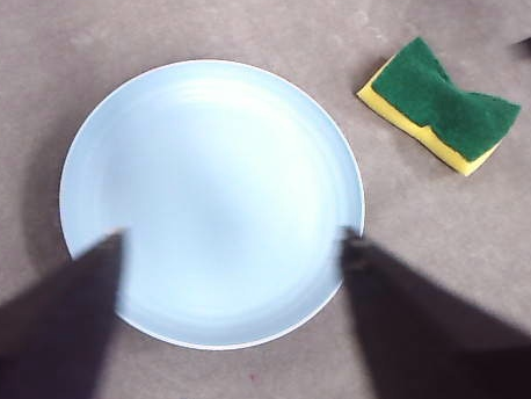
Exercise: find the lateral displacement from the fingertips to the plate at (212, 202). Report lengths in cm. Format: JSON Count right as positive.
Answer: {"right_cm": -1.4}
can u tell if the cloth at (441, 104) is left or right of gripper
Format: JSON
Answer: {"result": "right"}
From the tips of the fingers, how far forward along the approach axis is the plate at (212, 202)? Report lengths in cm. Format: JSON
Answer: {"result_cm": 21.2}
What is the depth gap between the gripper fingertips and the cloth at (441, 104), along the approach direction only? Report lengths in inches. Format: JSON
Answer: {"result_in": 10.4}
